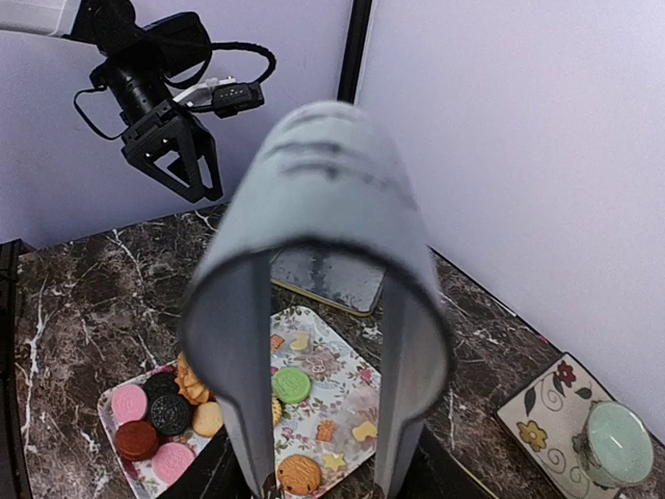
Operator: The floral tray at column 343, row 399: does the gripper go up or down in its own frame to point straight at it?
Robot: In the gripper's frame, pointing straight at the floral tray at column 343, row 399 requires the gripper to move down.
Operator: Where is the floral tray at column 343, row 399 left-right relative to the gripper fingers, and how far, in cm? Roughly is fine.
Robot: That's 2 centimeters right.
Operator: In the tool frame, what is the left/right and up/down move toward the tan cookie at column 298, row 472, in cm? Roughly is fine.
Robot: In the end effector's frame, pointing the fingers straight at the tan cookie at column 298, row 472 calls for a shift of 2 centimeters left and 23 centimeters down.
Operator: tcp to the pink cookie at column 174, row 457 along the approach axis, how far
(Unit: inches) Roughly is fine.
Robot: That'd be 4 inches.
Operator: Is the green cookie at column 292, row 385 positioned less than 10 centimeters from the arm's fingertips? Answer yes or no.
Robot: No.
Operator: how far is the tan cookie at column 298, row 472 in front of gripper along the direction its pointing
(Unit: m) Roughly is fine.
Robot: About 0.11 meters.
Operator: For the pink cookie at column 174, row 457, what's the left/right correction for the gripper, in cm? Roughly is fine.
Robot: Roughly 14 centimeters left for the pink cookie at column 174, row 457.
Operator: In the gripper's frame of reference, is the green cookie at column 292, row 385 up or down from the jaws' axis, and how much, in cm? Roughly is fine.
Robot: The up/down offset of the green cookie at column 292, row 385 from the tool axis, in the gripper's frame, is 21 centimeters down.
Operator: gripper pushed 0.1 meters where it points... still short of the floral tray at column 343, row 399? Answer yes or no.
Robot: Yes.
